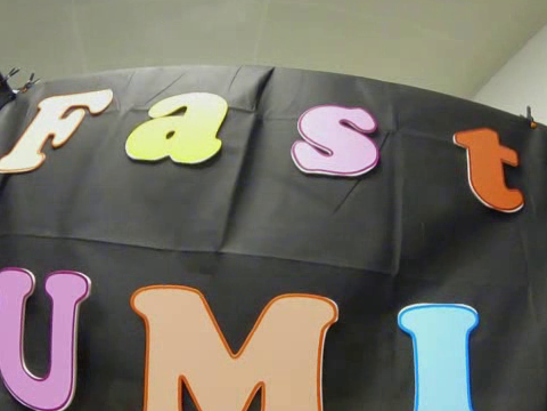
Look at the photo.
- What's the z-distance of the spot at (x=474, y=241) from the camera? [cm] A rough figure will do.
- approx. 68 centimetres
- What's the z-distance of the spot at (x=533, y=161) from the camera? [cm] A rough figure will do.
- approx. 84 centimetres
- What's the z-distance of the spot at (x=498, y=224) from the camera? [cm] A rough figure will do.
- approx. 71 centimetres
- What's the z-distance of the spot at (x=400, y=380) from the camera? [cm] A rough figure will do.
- approx. 52 centimetres
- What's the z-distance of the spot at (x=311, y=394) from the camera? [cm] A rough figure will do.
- approx. 51 centimetres
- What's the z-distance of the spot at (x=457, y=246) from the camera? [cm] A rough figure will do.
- approx. 67 centimetres
